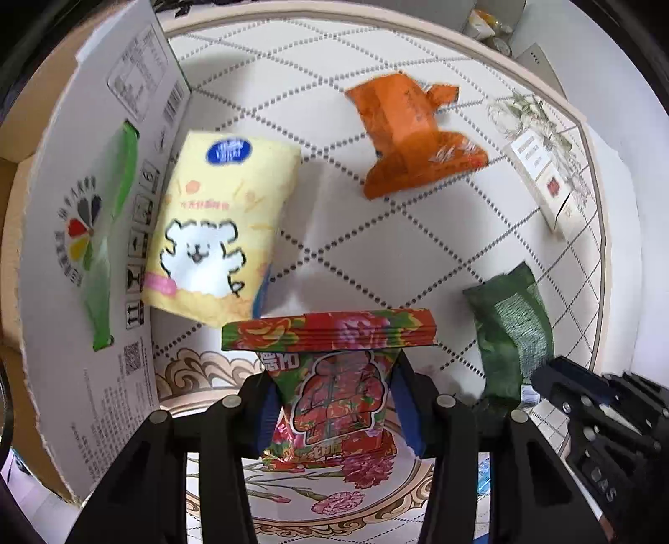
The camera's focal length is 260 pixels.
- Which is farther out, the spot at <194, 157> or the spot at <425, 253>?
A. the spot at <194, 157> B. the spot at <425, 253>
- B
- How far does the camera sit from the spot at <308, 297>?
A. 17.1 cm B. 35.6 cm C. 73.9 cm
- A
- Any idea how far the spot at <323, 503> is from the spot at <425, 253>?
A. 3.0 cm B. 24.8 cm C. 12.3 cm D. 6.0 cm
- B
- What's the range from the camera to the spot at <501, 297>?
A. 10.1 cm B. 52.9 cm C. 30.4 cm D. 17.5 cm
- D
